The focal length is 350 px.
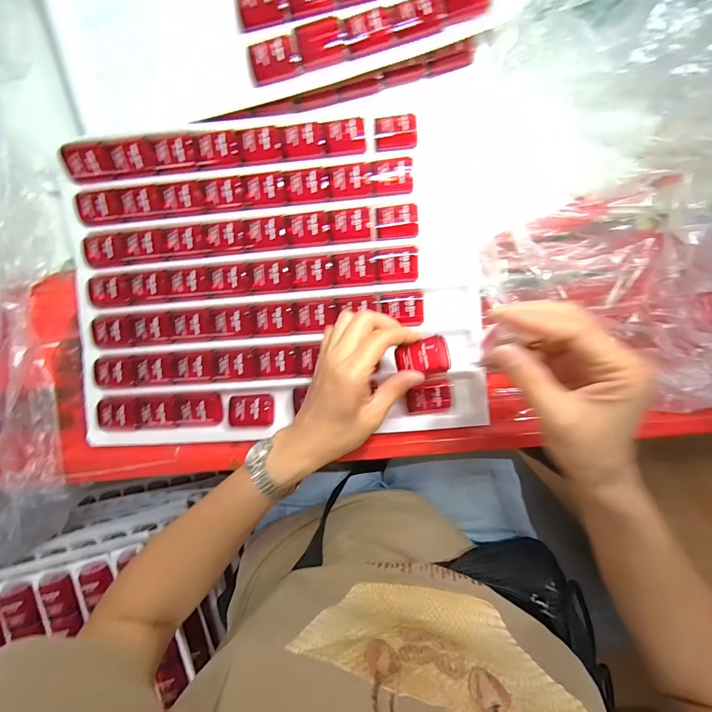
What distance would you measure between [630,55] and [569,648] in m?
0.426

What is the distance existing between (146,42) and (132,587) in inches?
20.80

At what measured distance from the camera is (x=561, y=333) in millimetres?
203

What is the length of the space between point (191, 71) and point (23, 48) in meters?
0.161

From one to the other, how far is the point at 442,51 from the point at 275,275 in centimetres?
25.1

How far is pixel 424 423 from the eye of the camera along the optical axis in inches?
12.84

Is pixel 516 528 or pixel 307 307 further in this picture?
pixel 516 528

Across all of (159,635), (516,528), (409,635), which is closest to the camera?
(409,635)

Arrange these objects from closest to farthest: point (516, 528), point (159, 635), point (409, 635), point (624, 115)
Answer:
point (409, 635) → point (159, 635) → point (624, 115) → point (516, 528)

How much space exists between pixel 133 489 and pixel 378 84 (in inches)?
27.38

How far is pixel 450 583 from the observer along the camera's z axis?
0.285 metres

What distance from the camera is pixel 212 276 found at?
0.330m

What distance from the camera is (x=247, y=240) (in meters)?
0.329

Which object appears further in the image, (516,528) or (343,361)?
(516,528)

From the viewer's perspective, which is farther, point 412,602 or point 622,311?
point 622,311

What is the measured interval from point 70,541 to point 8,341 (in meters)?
0.310

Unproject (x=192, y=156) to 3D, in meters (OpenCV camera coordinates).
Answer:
(-0.154, -0.187, 0.325)

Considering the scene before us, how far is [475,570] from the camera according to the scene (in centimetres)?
31.1

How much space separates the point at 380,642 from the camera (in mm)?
223

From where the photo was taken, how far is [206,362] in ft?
1.093

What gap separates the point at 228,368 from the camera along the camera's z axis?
33.2 cm

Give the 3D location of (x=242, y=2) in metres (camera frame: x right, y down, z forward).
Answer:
(-0.096, -0.299, 0.295)

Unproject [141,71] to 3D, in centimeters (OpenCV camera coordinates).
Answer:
(-23.6, -31.1, 38.1)
